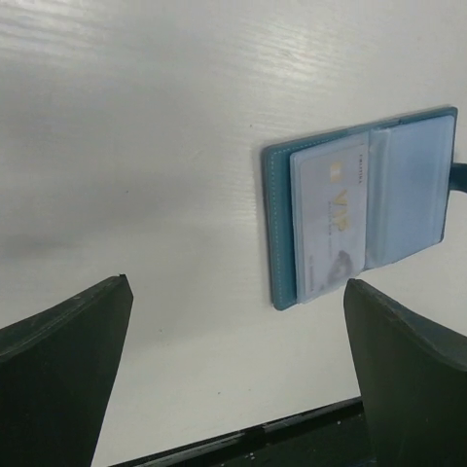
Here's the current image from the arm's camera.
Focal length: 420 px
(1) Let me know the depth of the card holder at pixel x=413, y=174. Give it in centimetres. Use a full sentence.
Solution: The camera is separated from the card holder at pixel x=413, y=174 by 28.4 cm.
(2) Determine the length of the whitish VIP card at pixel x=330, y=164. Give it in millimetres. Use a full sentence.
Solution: The longest side of the whitish VIP card at pixel x=330, y=164 is approximately 94 mm.
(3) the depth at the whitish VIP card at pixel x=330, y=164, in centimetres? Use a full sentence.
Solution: The distance from the camera to the whitish VIP card at pixel x=330, y=164 is 24.4 cm.
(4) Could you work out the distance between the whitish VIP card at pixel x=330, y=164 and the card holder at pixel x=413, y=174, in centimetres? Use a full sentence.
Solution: The real-world distance between the whitish VIP card at pixel x=330, y=164 and the card holder at pixel x=413, y=174 is approximately 7.6 cm.
